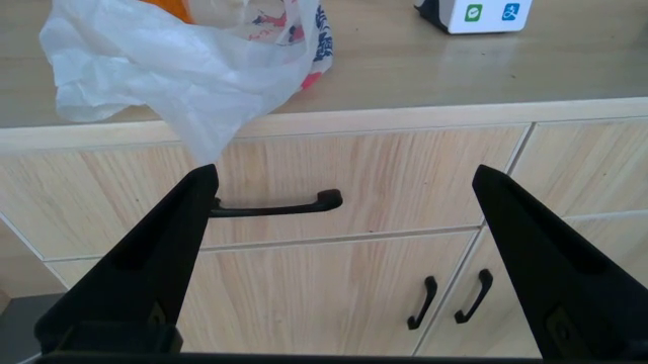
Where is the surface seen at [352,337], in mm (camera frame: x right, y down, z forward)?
(44, 225, 496)

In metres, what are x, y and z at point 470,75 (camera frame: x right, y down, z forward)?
(0.126, -0.096, 0.286)

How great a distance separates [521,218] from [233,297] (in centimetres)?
34.9

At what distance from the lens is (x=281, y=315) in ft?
1.39

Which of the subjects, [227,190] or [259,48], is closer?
[259,48]

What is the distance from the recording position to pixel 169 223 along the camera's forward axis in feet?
0.30

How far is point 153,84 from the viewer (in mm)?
168

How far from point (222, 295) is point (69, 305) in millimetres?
333

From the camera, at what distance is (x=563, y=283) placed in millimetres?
78

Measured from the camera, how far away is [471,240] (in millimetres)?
355

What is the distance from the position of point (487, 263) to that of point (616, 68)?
0.761 feet

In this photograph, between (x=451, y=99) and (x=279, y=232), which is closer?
(x=451, y=99)

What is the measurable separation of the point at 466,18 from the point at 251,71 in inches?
10.87

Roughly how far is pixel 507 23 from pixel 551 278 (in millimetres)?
374

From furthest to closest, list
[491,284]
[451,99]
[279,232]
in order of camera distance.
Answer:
[491,284]
[279,232]
[451,99]

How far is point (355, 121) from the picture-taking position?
0.763 feet

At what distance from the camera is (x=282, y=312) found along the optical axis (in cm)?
41.8

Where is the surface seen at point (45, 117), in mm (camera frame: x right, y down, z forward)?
(-189, -47, 225)

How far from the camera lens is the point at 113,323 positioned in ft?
0.21

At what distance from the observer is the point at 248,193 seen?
0.27 m

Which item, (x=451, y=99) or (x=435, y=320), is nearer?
(x=451, y=99)

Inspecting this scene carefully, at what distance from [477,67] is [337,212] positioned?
18.2 centimetres

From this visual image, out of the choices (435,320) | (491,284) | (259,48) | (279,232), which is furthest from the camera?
(435,320)
